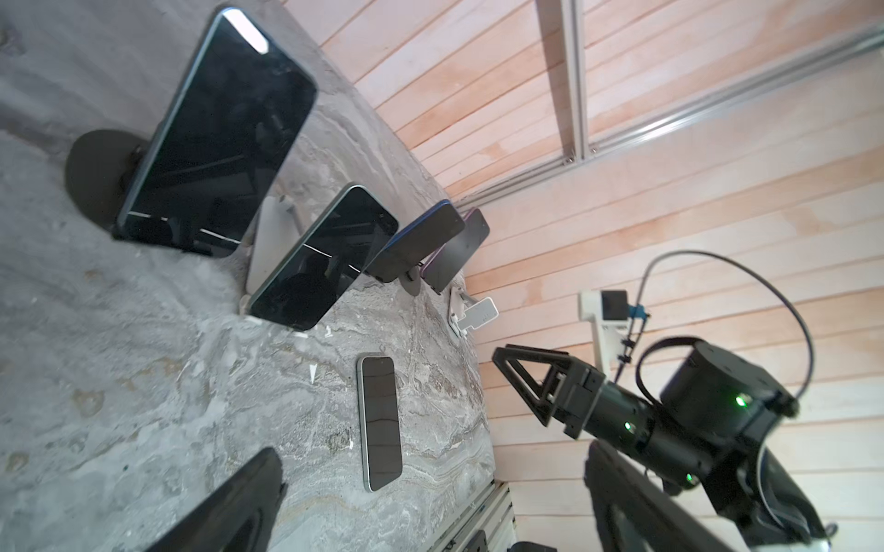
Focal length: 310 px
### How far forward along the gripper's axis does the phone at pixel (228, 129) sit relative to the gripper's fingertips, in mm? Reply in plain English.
Ignoring sideways offset, the phone at pixel (228, 129) is ahead of the fingertips along the gripper's axis by 159 millimetres.

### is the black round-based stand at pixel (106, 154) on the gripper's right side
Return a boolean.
False

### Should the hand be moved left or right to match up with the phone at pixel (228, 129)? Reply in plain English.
To center on the phone at pixel (228, 129), the arm must translate left.

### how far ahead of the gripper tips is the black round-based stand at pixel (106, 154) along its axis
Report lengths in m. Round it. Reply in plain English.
The black round-based stand at pixel (106, 154) lies ahead of the gripper tips, along the gripper axis, by 0.18 metres.

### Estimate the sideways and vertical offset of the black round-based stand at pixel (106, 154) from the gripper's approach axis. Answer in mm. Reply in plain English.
The in-plane displacement from the gripper axis to the black round-based stand at pixel (106, 154) amounts to 228 millimetres to the left and 67 millimetres up.

